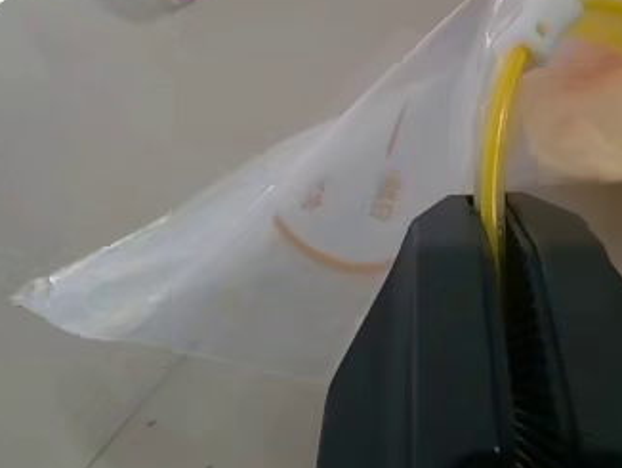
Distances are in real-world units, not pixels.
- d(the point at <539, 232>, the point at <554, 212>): 5 mm
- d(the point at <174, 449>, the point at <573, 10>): 174 mm
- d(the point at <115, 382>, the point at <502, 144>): 190 mm
